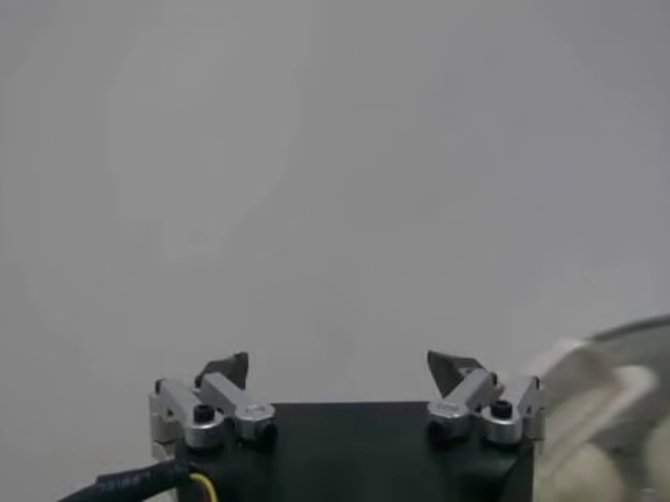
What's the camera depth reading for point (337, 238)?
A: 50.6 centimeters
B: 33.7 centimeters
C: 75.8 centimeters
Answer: A
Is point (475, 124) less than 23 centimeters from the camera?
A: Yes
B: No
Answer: B
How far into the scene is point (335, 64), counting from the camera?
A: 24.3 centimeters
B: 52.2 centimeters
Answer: B
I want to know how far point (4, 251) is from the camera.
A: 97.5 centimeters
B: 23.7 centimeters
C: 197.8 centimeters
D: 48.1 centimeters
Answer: D
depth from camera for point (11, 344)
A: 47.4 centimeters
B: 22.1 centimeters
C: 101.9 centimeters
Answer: A
